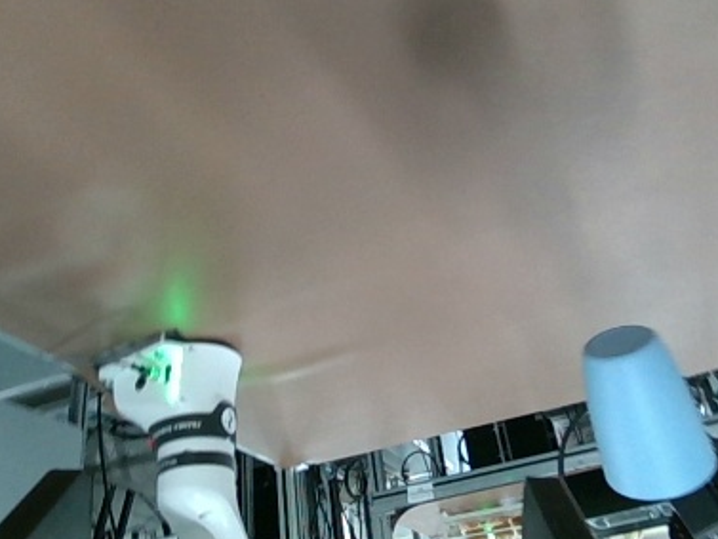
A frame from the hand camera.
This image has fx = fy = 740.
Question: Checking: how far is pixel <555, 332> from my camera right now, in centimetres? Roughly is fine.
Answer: Looks like 123 cm.

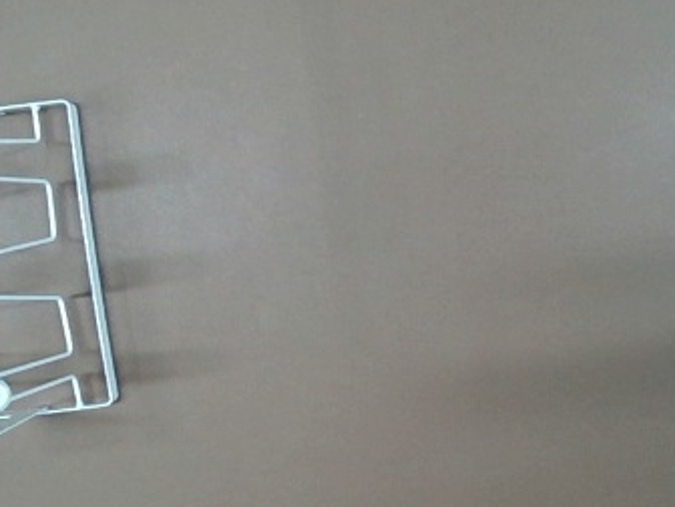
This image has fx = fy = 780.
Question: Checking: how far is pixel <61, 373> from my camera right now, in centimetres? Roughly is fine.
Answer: Looks like 59 cm.

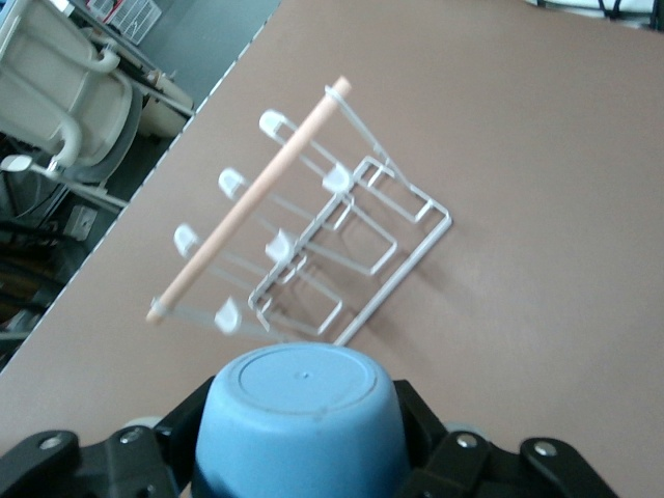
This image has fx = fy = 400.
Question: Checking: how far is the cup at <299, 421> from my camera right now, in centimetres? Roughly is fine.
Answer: Looks like 12 cm.

